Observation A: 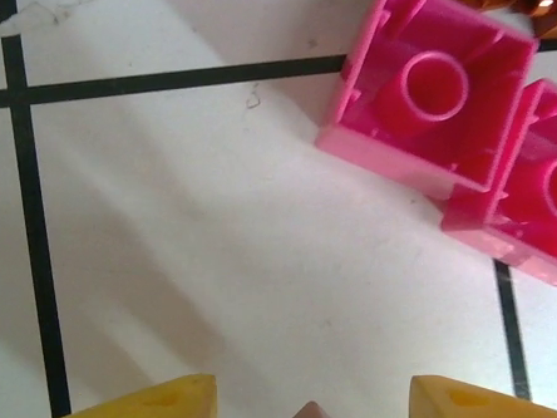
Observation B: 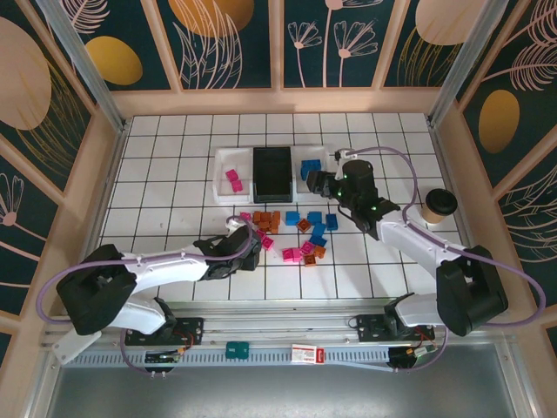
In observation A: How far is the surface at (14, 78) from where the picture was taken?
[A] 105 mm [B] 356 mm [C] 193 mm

A

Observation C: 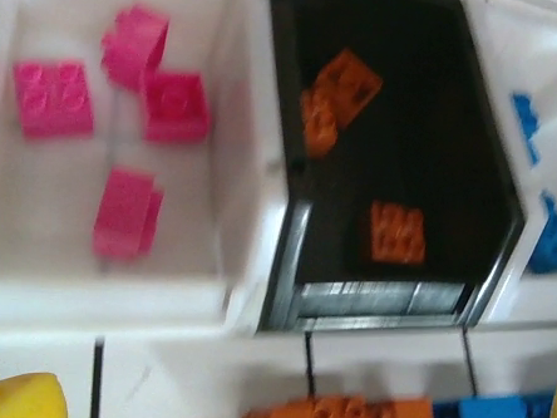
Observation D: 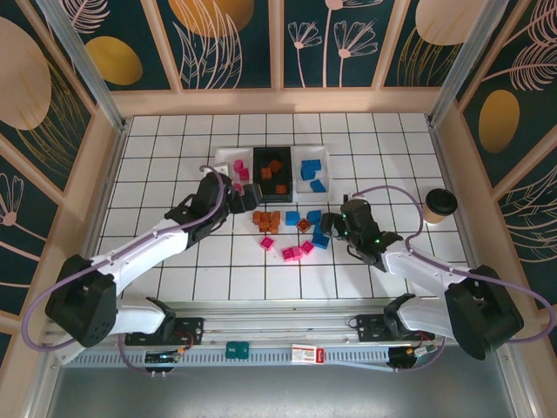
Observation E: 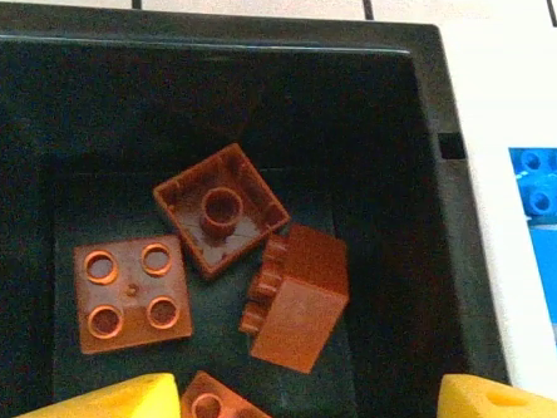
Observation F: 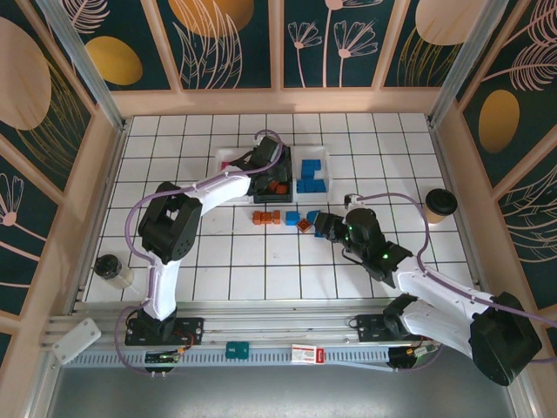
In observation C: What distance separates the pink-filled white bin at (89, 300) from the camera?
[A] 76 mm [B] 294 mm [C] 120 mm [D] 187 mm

D

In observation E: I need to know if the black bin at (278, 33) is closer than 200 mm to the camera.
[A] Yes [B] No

A

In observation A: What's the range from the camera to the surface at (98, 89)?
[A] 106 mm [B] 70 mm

A

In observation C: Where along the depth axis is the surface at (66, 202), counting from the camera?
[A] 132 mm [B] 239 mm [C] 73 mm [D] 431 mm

B

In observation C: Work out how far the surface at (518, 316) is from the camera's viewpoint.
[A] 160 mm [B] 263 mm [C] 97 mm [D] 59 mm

B

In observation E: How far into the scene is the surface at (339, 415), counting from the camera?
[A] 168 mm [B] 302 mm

A

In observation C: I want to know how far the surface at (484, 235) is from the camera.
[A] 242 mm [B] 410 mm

A

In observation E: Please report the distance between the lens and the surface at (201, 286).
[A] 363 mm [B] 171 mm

B

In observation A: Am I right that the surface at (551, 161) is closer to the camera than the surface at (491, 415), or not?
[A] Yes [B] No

B

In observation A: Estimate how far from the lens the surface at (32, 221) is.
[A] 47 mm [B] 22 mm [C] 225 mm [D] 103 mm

D

